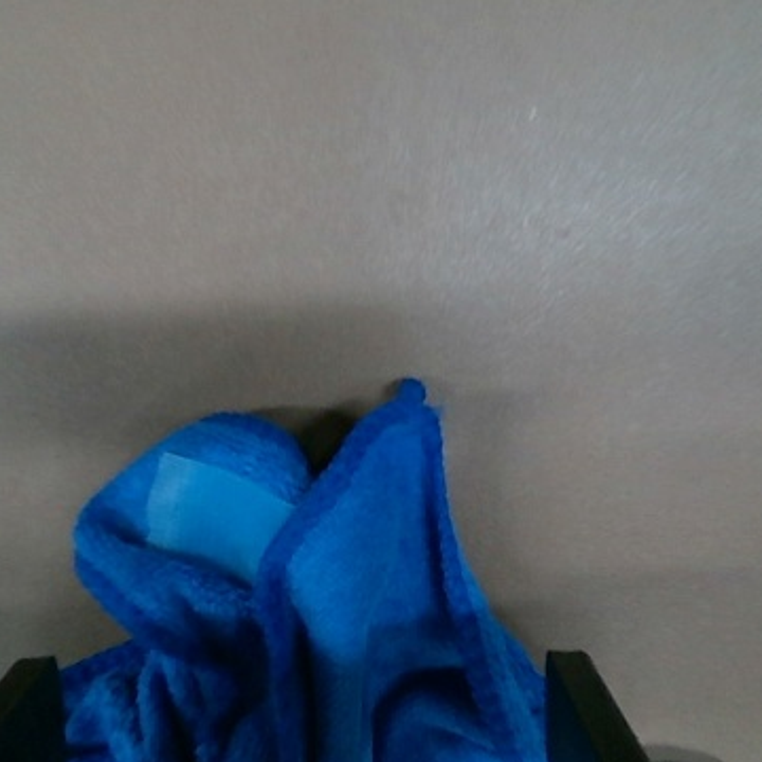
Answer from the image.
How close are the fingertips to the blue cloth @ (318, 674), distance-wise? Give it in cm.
1.9 centimeters
